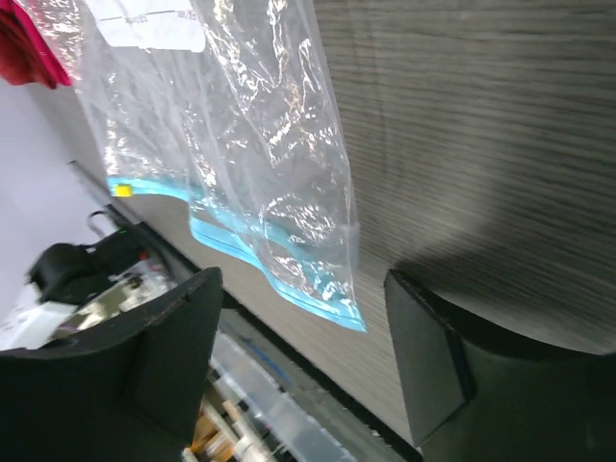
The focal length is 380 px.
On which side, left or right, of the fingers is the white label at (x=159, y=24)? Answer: left
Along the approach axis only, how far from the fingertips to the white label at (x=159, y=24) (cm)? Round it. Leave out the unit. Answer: 9
